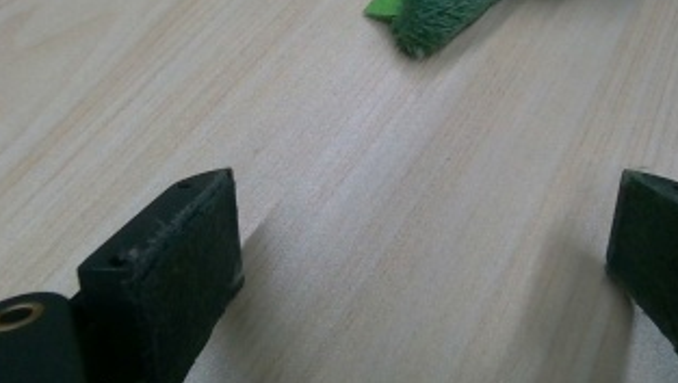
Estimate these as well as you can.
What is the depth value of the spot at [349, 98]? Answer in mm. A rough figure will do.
123 mm
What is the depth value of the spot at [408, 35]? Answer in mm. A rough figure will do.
123 mm
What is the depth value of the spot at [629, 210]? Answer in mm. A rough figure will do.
79 mm
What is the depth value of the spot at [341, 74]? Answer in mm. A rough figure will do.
127 mm
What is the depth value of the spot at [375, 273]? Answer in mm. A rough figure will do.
103 mm
